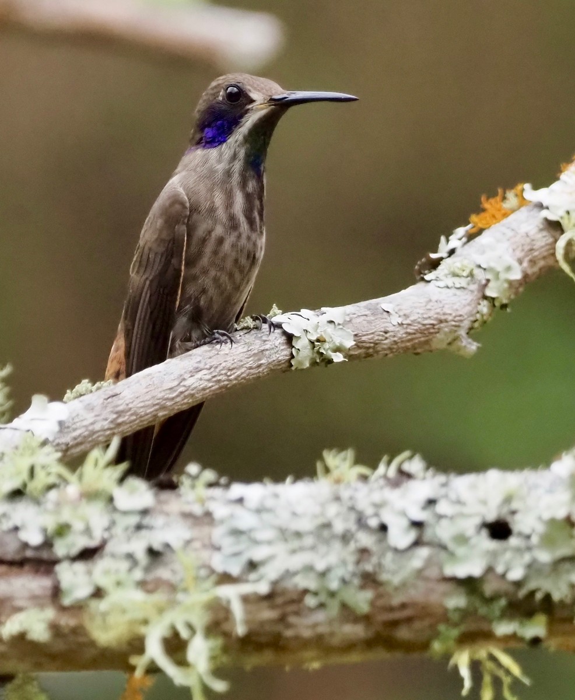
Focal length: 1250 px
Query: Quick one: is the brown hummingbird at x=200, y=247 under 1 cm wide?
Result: no
